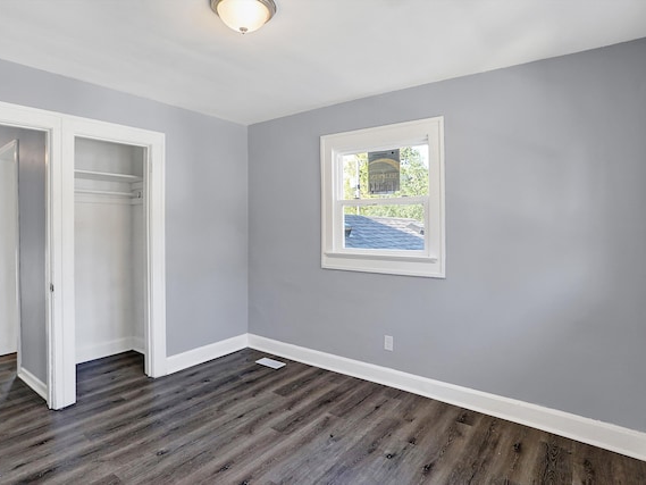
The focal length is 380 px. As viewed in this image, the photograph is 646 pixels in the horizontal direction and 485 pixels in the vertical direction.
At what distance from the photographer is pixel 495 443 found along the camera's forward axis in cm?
238

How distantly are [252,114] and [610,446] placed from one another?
12.6 ft

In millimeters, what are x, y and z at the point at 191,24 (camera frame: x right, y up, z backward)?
(-729, 1208, -2137)

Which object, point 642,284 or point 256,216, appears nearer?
point 642,284

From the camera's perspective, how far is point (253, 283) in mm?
4265

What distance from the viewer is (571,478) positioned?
2.04 meters

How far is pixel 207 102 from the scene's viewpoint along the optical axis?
3.50 meters

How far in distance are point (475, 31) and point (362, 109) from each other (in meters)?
1.31

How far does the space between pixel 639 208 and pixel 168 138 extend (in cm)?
362

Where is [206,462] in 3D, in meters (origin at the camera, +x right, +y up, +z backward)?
(-0.68, -1.27, -2.23)

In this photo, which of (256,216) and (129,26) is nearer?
(129,26)

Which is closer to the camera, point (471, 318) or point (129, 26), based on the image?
point (129, 26)

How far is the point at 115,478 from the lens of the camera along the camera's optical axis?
208 cm

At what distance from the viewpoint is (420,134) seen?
3.05 m

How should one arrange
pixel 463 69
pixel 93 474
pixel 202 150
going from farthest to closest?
pixel 202 150 > pixel 463 69 > pixel 93 474

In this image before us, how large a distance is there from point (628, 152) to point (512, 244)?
841 mm

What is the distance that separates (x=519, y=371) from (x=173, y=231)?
311cm

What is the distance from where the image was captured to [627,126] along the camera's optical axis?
7.40ft

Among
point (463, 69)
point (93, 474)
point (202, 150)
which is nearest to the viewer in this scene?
point (93, 474)

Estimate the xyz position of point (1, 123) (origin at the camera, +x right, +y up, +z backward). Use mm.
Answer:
(-2151, 799, -2600)

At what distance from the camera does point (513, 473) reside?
82.8 inches

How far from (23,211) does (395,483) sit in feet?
11.9

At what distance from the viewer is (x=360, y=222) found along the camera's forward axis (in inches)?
140
